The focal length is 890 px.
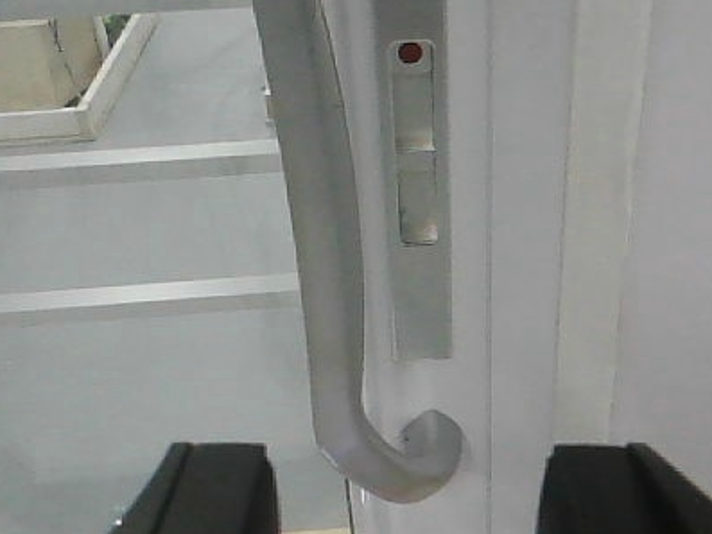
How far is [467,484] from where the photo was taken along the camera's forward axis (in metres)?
0.456

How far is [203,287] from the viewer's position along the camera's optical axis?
16.55 inches

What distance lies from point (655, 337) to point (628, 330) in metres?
0.014

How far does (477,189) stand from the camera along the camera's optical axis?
1.228ft

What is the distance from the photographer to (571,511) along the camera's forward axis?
99 mm

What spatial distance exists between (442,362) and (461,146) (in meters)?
0.107

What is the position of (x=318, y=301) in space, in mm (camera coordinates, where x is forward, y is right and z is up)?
(341, -14, -13)

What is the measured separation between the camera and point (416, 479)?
1.276 feet

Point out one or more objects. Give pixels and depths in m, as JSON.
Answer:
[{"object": "handle", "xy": [316, 226], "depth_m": 0.325}]

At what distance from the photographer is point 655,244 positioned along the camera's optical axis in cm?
40.0

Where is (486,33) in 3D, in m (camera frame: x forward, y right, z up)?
(0.340, 0.050, 0.090)

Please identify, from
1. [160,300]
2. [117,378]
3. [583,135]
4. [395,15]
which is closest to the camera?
[395,15]

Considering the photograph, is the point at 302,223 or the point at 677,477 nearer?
the point at 677,477

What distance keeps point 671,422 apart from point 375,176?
0.216 m

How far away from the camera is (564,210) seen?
38.7 centimetres

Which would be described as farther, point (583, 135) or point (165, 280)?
point (165, 280)

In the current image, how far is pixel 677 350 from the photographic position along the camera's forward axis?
0.429 metres

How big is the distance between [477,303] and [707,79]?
0.135m
